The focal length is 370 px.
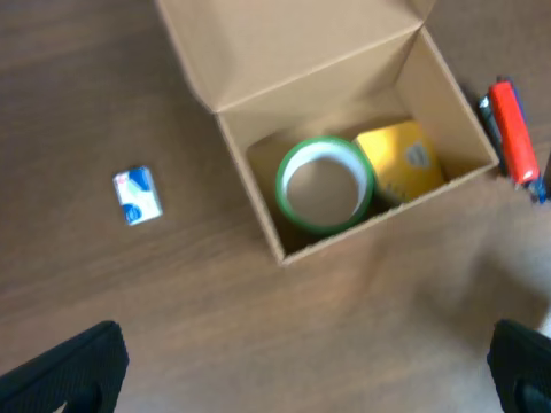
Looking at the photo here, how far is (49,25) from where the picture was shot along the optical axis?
17.93 inches

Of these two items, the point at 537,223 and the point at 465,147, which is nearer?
the point at 465,147

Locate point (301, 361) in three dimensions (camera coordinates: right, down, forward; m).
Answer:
(0.026, 0.153, 0.365)

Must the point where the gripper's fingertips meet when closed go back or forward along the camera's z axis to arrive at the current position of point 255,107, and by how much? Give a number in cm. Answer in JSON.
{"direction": "forward", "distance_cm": 23.2}

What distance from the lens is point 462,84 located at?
39.5cm

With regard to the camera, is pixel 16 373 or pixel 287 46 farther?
pixel 287 46

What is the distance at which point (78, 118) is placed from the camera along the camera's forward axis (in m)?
0.432

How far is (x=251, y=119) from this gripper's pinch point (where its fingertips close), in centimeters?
28.0

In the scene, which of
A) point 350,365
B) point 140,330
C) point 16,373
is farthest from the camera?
point 140,330

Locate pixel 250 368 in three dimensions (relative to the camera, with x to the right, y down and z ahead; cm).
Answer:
(-2.3, 16.0, 36.9)

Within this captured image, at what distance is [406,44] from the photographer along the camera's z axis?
0.322 metres

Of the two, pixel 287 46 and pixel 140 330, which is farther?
pixel 140 330

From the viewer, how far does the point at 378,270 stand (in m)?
0.372

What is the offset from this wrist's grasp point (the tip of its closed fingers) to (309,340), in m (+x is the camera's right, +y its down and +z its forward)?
(0.025, 0.099, 0.273)

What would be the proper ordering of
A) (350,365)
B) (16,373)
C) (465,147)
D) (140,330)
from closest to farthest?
(16,373) → (465,147) → (350,365) → (140,330)

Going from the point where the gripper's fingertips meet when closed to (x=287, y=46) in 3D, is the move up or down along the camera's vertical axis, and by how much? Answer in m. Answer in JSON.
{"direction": "up", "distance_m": 0.169}

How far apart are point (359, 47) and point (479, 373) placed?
0.327 m

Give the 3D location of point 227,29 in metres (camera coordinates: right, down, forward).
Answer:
(-0.040, -0.151, 0.322)

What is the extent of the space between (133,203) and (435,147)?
0.310m

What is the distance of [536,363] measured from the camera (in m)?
0.072

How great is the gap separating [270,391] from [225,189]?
0.680 feet

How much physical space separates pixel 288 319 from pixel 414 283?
0.435ft

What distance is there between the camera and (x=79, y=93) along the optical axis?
43.7 cm

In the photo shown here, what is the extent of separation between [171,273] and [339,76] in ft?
0.834

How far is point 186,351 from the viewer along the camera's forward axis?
1.240ft

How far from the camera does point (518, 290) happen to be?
354mm

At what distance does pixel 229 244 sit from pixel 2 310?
237 mm
